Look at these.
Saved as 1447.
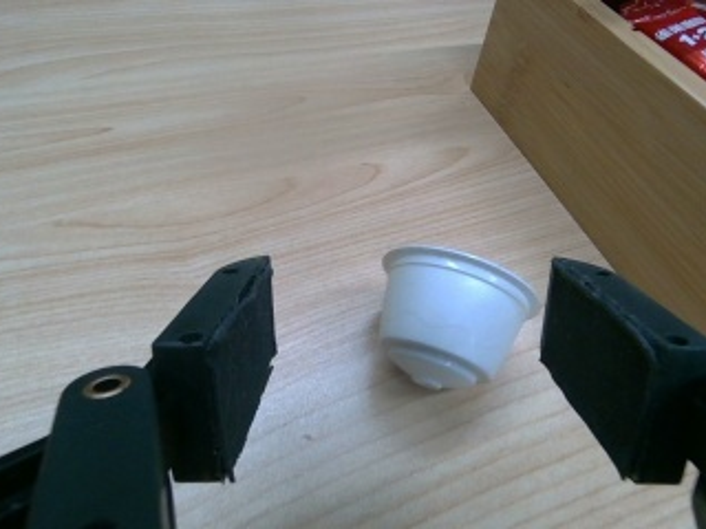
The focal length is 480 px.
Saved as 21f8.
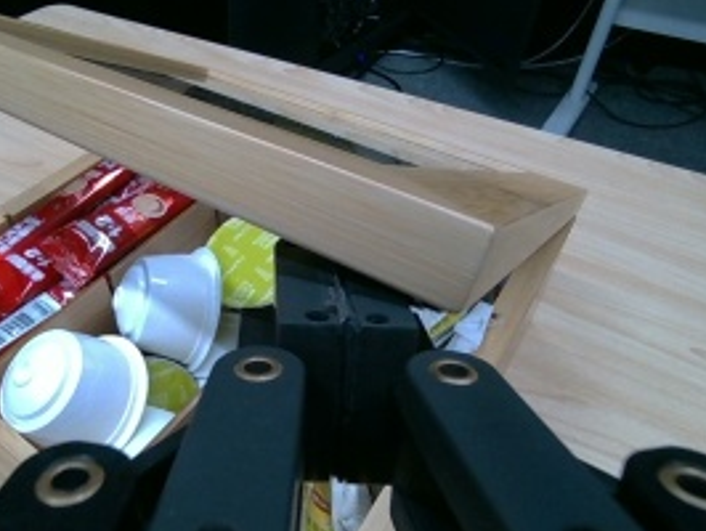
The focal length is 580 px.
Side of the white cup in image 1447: right.
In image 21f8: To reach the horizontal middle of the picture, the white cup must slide right.
